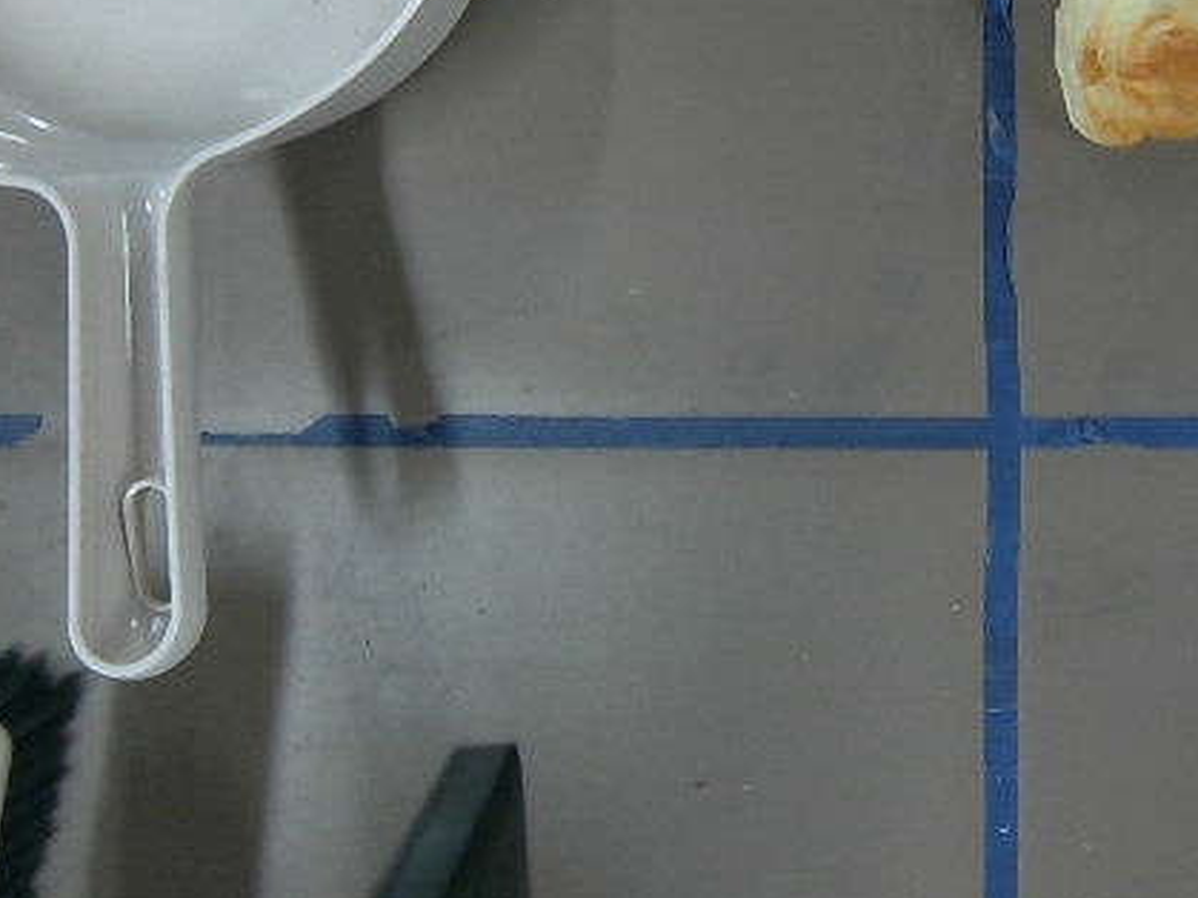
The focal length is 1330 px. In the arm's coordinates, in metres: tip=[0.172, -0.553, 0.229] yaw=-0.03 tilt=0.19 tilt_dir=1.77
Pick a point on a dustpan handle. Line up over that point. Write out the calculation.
Dustpan handle: pixel (138, 533)
Going straight down, the gripper lands at: (876, 546)
Error right in the image ≈ -0.192 m
Error up in the image ≈ 0.015 m
Image right, in the arm's axes = (cos(yaw), sin(yaw)) = (cos(-0.03), sin(-0.03)) = (1.000, -0.030)
Image up, in the arm's axes = (-sin(yaw), cos(yaw)) = (0.030, 1.000)
Move = error right × image right + error up × image up = -0.192 × (1.000, -0.030) + 0.015 × (0.030, 1.000) = (-0.192, 0.021) m
New position = tip + move = (0.172, -0.553) + (-0.192, 0.021) = (-0.020, -0.532) m
Distance to move = √((-0.192)² + 0.021²) = 0.193 m
Lined up before moving (within 0.02 m)? 0.193 ≥ 0.02, so no
